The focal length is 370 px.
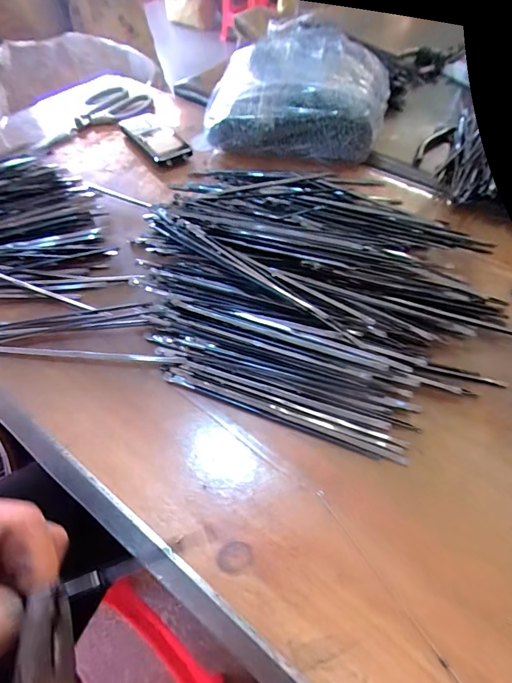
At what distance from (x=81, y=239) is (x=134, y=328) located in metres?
0.143

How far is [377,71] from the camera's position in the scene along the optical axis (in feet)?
1.656

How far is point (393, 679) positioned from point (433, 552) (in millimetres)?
68

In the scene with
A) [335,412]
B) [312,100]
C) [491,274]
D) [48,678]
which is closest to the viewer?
[48,678]

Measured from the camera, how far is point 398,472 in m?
0.252

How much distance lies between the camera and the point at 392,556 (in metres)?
0.224

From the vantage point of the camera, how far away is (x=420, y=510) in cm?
23.8

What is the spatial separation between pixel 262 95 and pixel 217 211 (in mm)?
213

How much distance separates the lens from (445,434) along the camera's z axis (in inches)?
10.54

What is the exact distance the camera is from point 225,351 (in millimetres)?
300

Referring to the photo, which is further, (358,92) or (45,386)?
(358,92)

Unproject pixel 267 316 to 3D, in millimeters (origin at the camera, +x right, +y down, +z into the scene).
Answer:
(10, -21, 306)

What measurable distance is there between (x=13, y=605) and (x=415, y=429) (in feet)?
0.821

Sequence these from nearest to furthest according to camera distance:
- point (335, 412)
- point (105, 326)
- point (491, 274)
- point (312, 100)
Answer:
1. point (335, 412)
2. point (105, 326)
3. point (491, 274)
4. point (312, 100)

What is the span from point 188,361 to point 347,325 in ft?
0.437

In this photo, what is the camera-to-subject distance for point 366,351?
0.957 ft

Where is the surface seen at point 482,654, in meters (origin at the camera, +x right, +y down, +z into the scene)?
(0.121, 0.168, 0.196)

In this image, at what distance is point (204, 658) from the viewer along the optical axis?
0.651 metres

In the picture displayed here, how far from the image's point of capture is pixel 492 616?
0.204m

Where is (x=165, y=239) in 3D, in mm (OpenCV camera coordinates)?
(-82, -93, 332)

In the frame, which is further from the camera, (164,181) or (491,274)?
(164,181)

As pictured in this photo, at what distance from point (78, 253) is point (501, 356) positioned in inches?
15.84

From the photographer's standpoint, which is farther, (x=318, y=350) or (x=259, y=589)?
(x=318, y=350)
